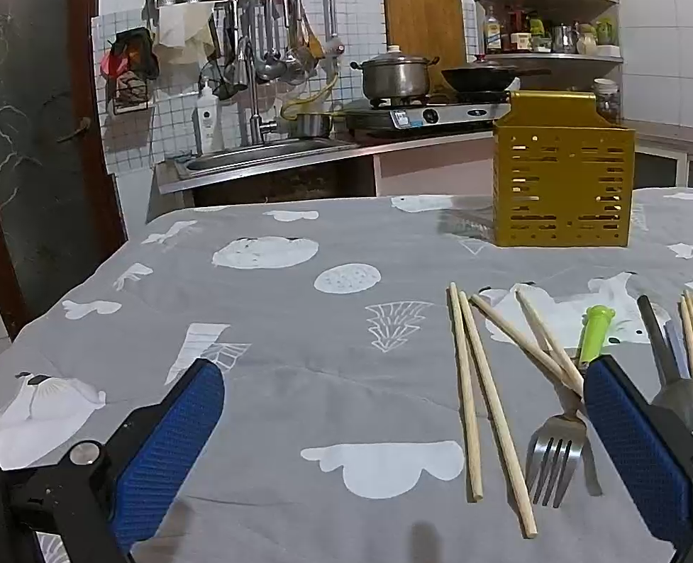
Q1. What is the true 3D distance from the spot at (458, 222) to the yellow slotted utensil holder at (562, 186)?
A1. 14.5 centimeters

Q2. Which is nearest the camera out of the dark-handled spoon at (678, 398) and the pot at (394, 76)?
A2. The dark-handled spoon

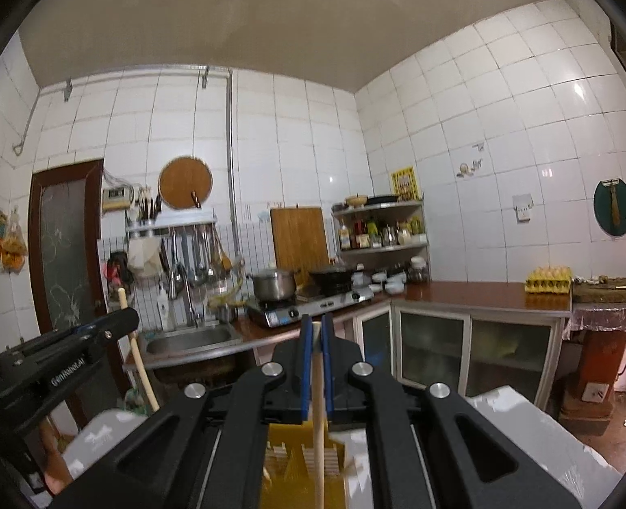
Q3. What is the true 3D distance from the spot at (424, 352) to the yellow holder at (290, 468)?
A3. 137.4 centimeters

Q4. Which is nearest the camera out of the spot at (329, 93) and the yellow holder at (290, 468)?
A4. The yellow holder at (290, 468)

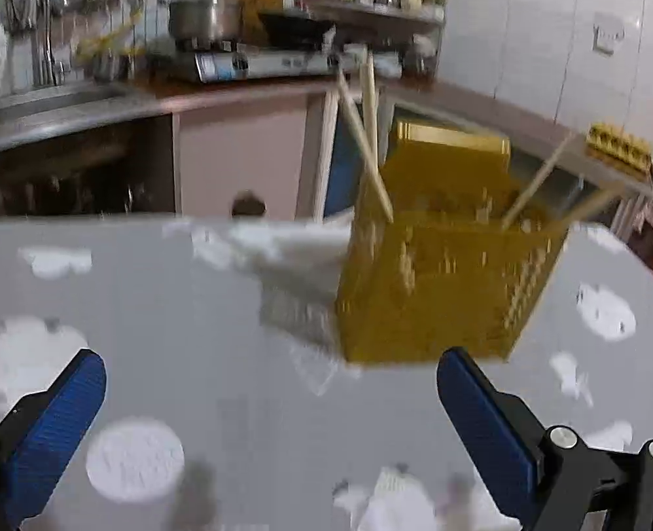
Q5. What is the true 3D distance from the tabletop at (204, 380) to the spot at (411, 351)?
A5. 15.6 centimeters

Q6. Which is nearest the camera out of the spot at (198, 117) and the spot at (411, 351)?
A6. The spot at (411, 351)

